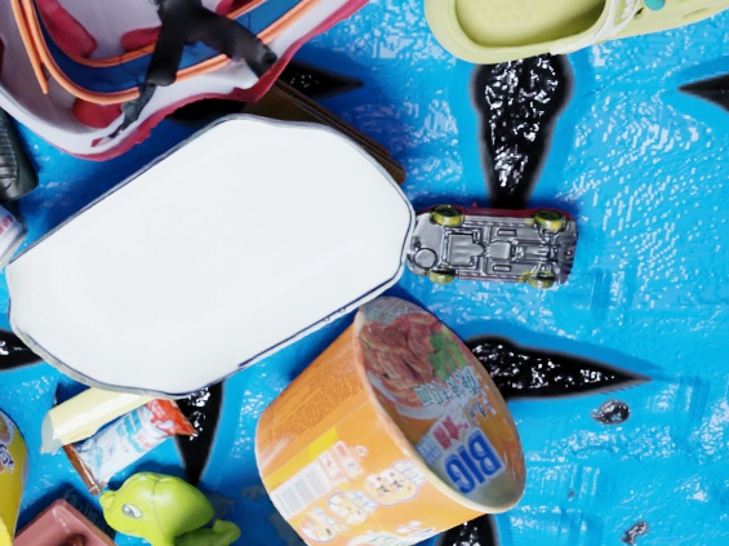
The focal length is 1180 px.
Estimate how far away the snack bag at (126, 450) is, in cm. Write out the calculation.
Endpoints: (78, 473), (180, 409)
Physical size ≈ 8.5 cm
Apparent size = √((180 − 78)² + (473 − 409)²) = 120 px
Distance from the camera = focal length × physical size / apparent size = 1180 × 8.5 / 120 = 83.6 cm
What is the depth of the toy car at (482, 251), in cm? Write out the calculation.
Endpoints: (409, 243), (575, 249)
Physical size ≈ 10.3 cm
Apparent size = √((575 − 409)² + (249 − 243)²) = 166 px
Distance from the camera = focal length × physical size / apparent size = 1180 × 10.3 / 166 = 73.2 cm
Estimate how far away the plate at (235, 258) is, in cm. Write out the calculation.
Endpoints: (39, 356), (377, 162)
Physical size ≈ 23.7 cm
Apparent size = √((377 − 39)² + (356 − 162)²) = 390 px
Distance from the camera = focal length × physical size / apparent size = 1180 × 23.7 / 390 = 71.7 cm
